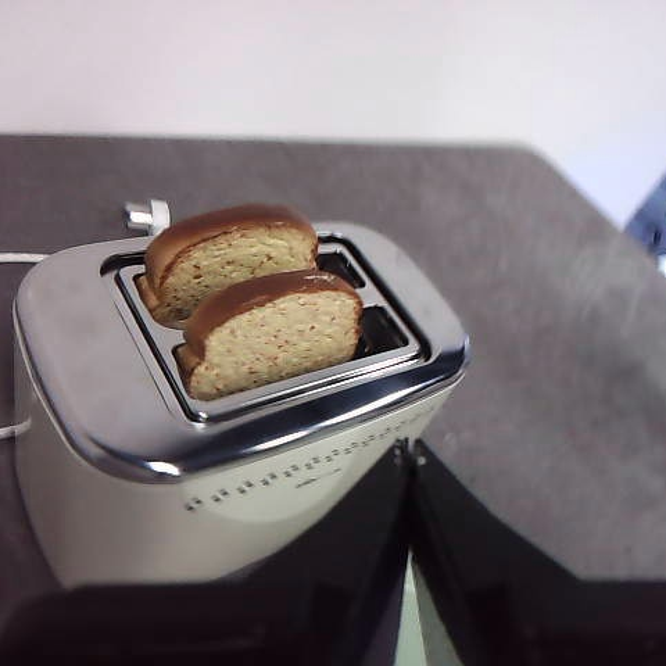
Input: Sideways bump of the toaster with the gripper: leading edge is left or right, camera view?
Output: left
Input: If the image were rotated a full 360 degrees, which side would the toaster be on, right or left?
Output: left
